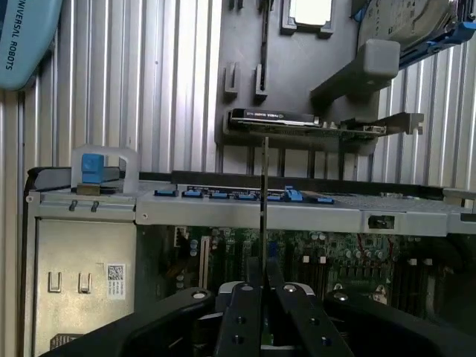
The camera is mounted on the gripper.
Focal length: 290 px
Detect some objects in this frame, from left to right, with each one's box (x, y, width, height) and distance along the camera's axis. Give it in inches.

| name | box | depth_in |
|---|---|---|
| light blue plastic device | [0, 0, 62, 91] | 12.2 |
| open metal computer chassis | [20, 168, 456, 188] | 7.8 |
| green motherboard | [167, 227, 255, 76] | 13.9 |
| hard drive | [358, 0, 118, 68] | 10.0 |

